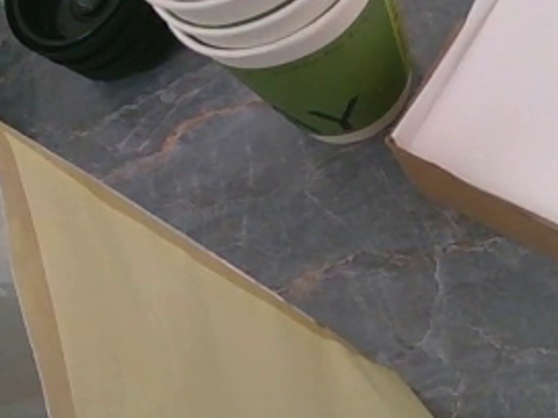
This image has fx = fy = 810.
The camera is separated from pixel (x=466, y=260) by 35.2 centimetres.
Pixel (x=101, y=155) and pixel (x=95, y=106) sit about 3.4 centimetres from each other.
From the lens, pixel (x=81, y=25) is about 43.3 centimetres away.
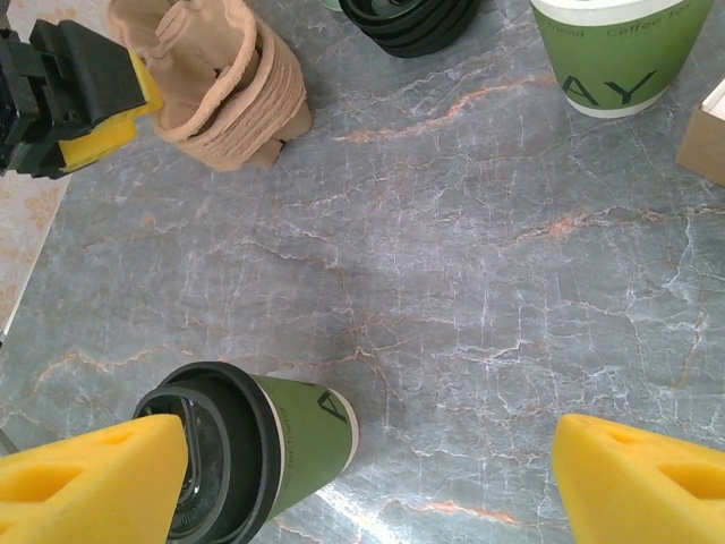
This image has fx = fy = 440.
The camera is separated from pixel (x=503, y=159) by 28.6 centimetres.
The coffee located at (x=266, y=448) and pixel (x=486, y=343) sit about 14.1 centimetres from each other.
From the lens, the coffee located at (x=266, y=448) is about 19.4 centimetres away.
